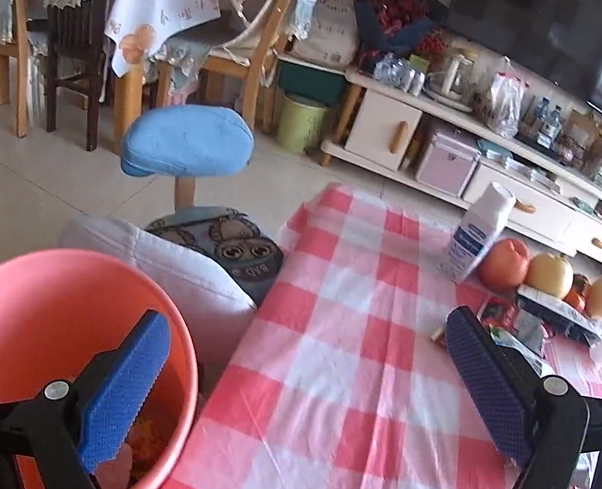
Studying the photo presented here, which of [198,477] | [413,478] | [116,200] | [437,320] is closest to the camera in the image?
[198,477]

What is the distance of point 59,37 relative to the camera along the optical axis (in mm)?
996

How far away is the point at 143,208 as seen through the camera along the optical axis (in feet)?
3.596

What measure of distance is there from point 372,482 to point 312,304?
18.4 cm

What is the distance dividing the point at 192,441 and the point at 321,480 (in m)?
0.097

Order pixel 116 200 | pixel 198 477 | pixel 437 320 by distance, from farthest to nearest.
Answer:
pixel 116 200 > pixel 437 320 > pixel 198 477

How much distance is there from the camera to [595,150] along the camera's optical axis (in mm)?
1243

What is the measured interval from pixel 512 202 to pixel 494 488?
317 mm

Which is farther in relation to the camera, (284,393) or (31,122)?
(31,122)

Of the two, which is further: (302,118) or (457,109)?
(302,118)

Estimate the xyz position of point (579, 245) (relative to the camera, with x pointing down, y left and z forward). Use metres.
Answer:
(0.037, -1.358, 1.379)

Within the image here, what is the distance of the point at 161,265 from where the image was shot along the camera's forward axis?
334mm

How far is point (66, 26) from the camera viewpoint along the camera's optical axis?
0.942m

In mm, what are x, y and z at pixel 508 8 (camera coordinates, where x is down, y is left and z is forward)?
(-1015, -911, 1131)

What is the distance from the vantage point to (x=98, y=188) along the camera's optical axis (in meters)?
1.105

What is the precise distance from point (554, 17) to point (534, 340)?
1589mm

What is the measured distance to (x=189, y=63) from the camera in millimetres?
1183

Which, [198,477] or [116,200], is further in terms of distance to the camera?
[116,200]

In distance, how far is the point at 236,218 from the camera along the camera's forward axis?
730mm

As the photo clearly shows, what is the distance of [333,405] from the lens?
0.906 feet

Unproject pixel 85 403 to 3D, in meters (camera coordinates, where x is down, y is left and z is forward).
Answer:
(0.037, 0.049, 0.065)

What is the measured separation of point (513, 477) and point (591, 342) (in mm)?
215

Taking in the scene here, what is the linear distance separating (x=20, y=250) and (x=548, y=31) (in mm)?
2188
